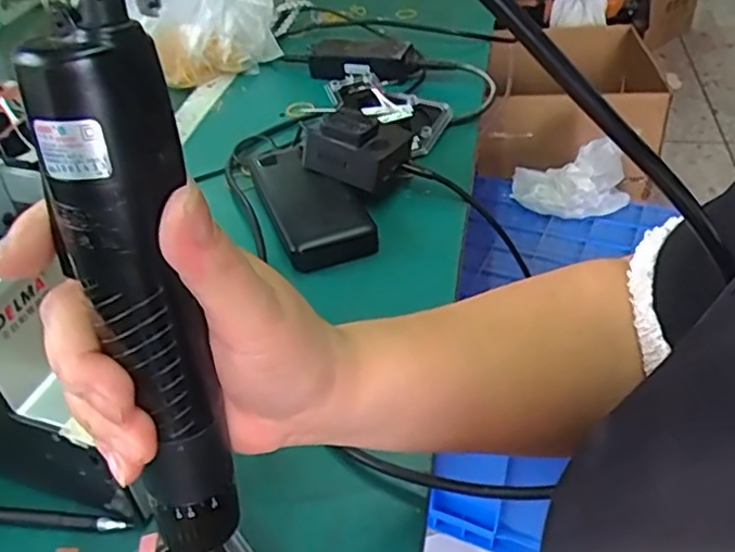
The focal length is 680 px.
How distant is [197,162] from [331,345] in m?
0.522

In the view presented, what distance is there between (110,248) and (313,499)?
0.768ft

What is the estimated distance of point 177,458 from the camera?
0.246 metres

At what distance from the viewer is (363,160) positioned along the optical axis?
0.576 m

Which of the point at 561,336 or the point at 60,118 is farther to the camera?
the point at 561,336

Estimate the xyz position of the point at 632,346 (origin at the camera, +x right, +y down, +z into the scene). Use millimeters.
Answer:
(128, 34, 327)

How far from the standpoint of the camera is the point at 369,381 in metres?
0.270

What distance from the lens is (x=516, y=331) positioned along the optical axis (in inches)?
12.33

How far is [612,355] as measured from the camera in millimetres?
325

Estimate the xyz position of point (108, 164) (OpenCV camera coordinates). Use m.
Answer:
(-0.072, -0.031, 0.187)

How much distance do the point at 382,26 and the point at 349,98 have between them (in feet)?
0.820

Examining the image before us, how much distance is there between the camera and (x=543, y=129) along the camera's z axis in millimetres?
1466

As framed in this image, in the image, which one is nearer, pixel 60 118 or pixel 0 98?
pixel 60 118

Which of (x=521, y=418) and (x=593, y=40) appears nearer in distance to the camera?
(x=521, y=418)

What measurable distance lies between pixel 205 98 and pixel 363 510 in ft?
1.917

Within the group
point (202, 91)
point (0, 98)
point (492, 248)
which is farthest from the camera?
point (492, 248)

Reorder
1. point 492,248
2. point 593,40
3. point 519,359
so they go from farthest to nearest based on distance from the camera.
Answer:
point 593,40
point 492,248
point 519,359

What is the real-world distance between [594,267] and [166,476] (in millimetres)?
235

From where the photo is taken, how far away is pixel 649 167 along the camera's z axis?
25.3 cm

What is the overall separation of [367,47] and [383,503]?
1.943ft

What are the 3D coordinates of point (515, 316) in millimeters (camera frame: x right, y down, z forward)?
(69, 19, 318)

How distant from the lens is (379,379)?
273 millimetres

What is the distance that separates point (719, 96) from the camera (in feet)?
7.594
